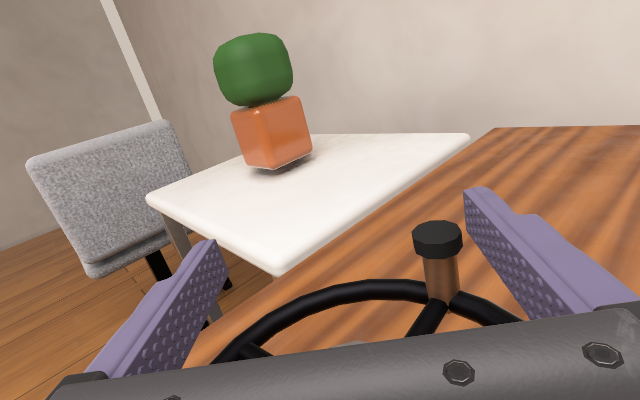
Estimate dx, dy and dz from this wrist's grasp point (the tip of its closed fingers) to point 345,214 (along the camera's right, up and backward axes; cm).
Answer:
(3.9, -1.1, -46.6)

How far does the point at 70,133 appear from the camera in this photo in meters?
3.797

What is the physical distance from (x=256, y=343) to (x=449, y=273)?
10.1cm

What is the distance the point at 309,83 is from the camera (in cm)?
170.1

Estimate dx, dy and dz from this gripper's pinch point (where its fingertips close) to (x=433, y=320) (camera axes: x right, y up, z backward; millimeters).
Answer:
(44, -39, -1)

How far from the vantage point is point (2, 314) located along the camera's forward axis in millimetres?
2240

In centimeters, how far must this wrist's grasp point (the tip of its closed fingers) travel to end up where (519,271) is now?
7.4

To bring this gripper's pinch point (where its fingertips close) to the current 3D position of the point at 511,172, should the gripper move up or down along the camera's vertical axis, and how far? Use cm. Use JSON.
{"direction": "up", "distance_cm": 6.2}

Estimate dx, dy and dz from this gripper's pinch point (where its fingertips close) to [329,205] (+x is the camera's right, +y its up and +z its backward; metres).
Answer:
(0.011, 0.005, -0.508)

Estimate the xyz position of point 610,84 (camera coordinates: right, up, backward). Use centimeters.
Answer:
(74.9, 29.8, -86.9)

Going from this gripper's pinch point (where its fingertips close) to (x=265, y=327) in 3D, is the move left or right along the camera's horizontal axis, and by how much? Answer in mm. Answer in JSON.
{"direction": "left", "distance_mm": 36}

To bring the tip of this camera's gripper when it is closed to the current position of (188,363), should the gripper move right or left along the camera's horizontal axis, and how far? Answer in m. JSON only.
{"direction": "left", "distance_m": 0.145}

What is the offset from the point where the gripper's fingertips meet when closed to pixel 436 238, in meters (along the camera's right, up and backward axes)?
(0.044, -0.002, 0.002)

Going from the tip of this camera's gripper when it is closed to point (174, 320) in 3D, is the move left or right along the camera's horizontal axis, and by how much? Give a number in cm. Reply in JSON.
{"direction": "left", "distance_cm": 5.7}

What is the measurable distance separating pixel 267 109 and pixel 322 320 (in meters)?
0.630

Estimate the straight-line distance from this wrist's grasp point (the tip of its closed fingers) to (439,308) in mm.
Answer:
60

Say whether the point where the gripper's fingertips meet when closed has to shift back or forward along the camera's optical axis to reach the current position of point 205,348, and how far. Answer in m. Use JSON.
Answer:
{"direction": "forward", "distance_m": 0.214}

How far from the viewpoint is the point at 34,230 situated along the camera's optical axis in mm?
3711

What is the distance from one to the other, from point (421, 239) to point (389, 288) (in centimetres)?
4.1

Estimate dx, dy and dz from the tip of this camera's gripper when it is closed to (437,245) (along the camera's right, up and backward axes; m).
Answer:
(0.043, -0.004, 0.005)
